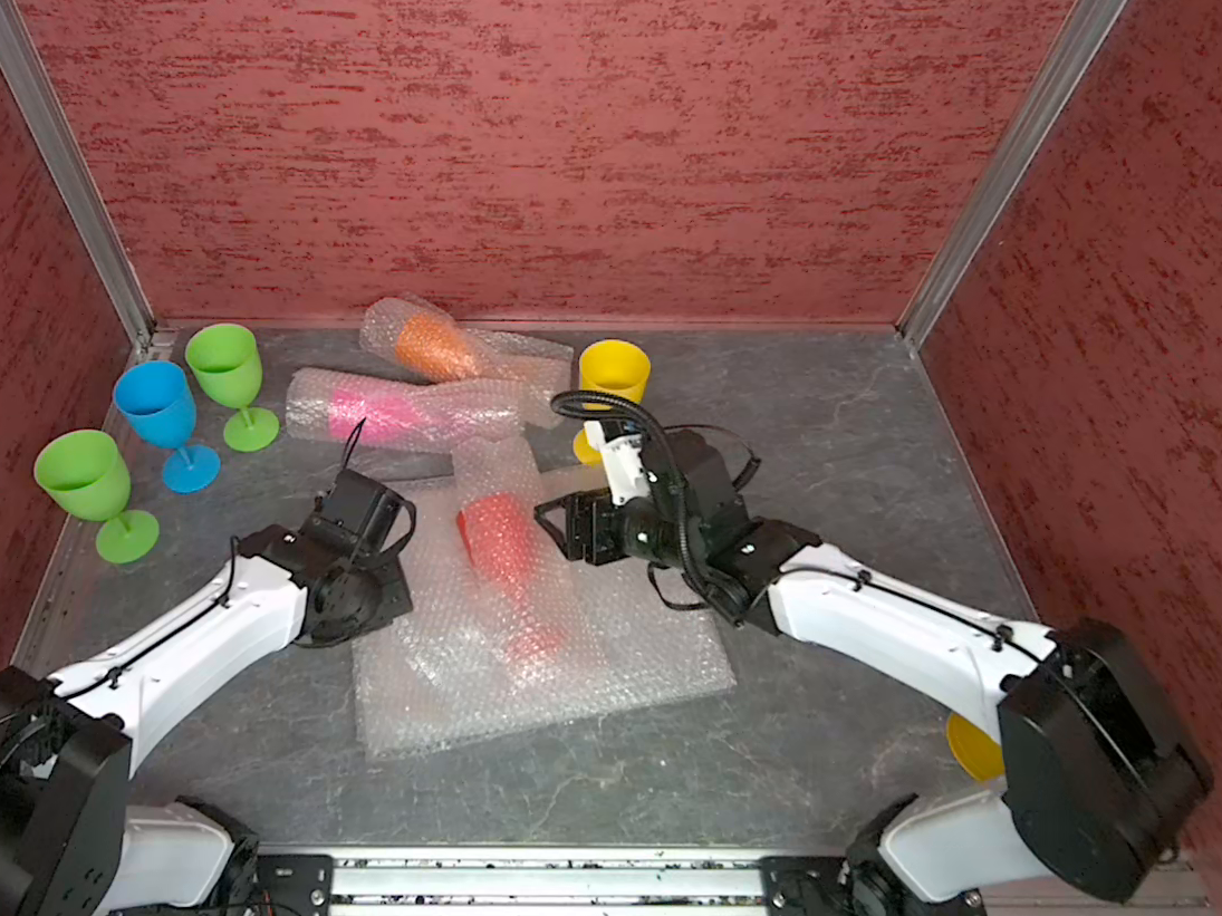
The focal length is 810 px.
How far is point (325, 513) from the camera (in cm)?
69.7
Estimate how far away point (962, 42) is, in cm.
92.5
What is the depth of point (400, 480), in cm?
106.1
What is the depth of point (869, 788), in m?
0.83
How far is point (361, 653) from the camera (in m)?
0.87
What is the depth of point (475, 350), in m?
1.09
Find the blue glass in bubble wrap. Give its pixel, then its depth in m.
(150, 394), 0.994 m
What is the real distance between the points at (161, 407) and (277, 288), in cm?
34.9
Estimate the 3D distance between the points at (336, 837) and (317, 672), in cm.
16.9
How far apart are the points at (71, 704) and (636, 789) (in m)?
0.58
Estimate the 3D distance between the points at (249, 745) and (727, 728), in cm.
50.6
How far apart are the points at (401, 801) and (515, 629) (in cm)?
20.5
